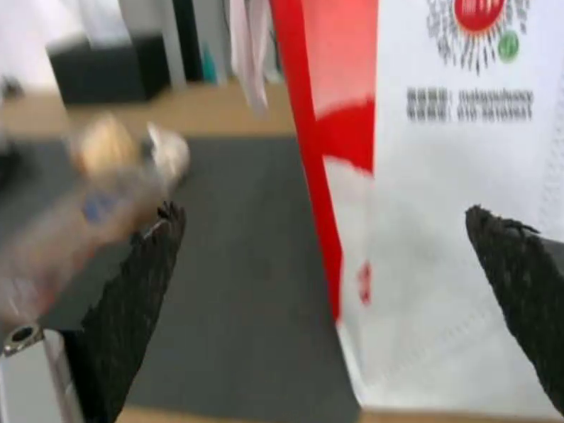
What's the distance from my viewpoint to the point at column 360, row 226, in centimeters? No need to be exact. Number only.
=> 21
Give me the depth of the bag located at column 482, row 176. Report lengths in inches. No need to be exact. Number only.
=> 7
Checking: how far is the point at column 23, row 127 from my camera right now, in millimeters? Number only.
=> 708
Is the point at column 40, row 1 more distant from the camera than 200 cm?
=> no
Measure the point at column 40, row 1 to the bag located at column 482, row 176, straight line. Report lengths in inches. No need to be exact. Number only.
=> 41
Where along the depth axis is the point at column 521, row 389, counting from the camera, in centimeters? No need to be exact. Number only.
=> 21
